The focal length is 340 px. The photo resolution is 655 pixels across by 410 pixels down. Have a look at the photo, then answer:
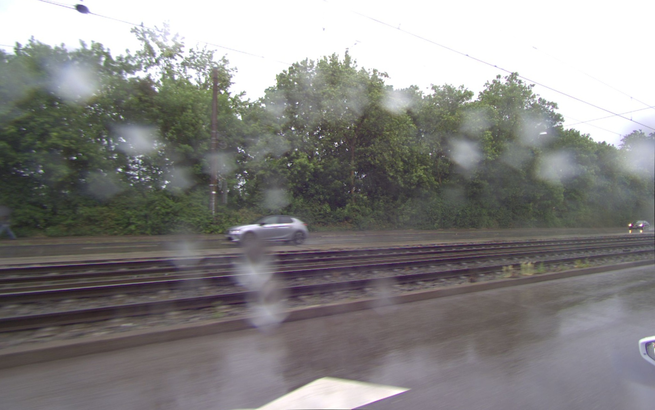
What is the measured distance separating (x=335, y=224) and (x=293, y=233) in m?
12.9

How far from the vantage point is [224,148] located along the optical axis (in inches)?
1128

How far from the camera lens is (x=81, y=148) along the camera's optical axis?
19.2 m

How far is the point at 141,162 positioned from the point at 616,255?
98.6 ft

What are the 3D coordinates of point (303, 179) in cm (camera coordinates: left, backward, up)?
(231, -2869, 230)

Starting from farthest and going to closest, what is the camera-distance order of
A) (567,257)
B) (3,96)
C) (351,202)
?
1. (351,202)
2. (3,96)
3. (567,257)

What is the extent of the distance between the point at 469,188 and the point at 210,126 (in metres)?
28.2

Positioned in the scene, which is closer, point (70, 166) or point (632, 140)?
point (70, 166)

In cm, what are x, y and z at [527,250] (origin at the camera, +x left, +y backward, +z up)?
(-734, -1245, -154)

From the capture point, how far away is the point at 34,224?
60.9ft

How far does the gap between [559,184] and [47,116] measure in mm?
61169

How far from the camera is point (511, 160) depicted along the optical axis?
4010 cm

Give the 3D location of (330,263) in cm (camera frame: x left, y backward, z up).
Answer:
(-2, -851, -136)

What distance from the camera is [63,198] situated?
1979cm

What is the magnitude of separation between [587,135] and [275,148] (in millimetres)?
56346

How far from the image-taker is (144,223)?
21.4 meters

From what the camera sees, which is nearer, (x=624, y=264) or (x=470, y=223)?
(x=624, y=264)

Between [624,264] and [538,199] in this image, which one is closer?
[624,264]

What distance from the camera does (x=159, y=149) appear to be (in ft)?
81.6

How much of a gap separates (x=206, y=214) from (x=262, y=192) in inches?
184

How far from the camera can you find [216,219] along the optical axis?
959 inches

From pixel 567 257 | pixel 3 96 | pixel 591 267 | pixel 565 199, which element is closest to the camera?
pixel 591 267

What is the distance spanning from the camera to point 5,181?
17827 mm
